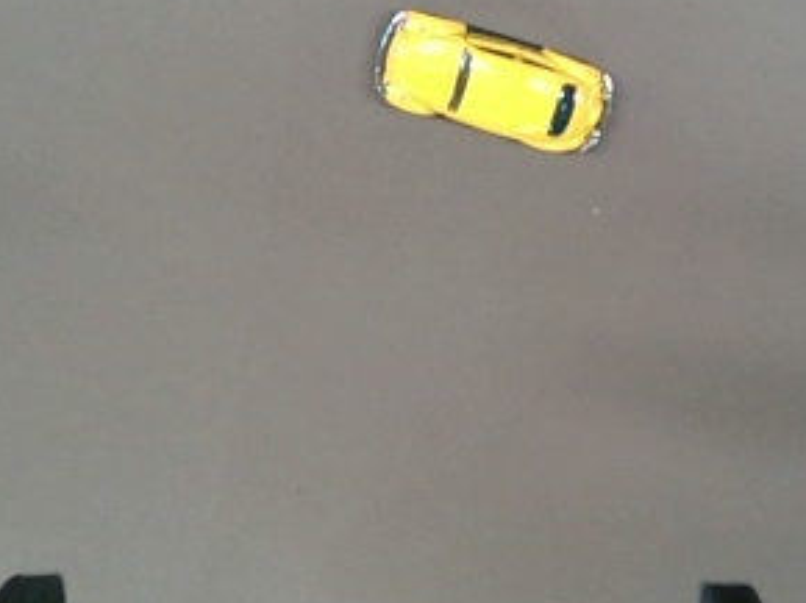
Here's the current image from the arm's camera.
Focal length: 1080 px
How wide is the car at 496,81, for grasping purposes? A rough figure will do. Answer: ~0.04 m
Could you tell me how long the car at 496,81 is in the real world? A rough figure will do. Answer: ~0.11 m
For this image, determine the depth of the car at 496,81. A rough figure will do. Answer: ~0.49 m
